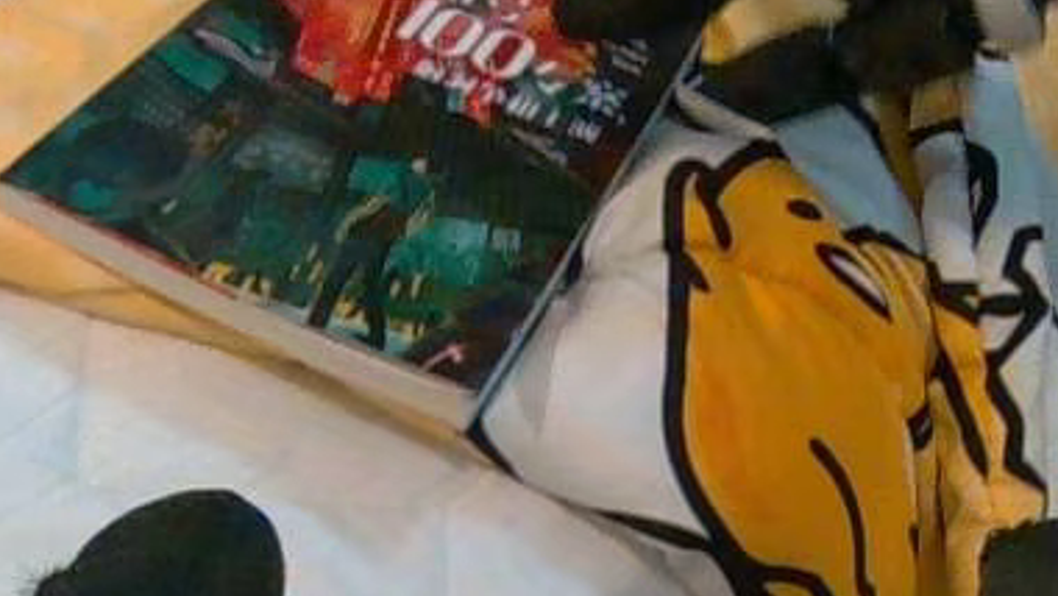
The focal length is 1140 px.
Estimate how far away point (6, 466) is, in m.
0.267
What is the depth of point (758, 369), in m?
0.310
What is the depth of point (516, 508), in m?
0.298
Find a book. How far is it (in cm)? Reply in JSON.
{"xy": [357, 126], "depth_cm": 31.1}
